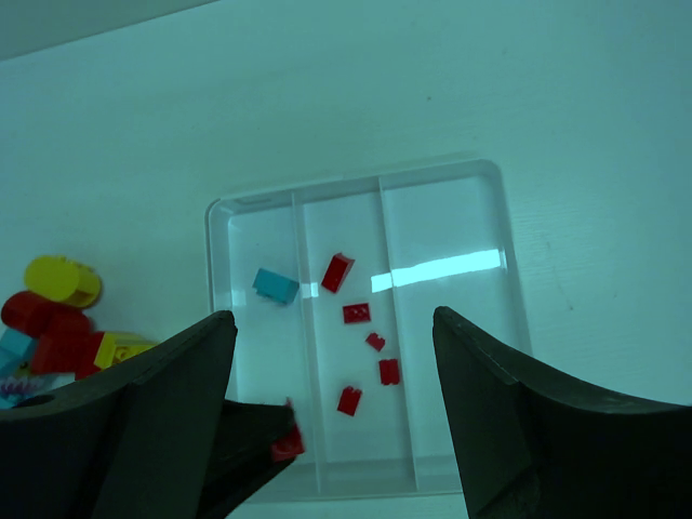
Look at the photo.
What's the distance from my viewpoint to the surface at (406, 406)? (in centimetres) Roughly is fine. 37
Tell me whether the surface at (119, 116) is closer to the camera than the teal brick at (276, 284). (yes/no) No.
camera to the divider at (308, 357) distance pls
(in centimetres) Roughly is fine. 39
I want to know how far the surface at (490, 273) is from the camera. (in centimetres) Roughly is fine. 38
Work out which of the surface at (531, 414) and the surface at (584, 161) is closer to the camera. surface at (531, 414)
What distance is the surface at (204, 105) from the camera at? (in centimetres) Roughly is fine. 46
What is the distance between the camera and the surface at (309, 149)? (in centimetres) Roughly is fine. 43
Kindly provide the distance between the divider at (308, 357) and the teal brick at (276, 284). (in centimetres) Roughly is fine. 7
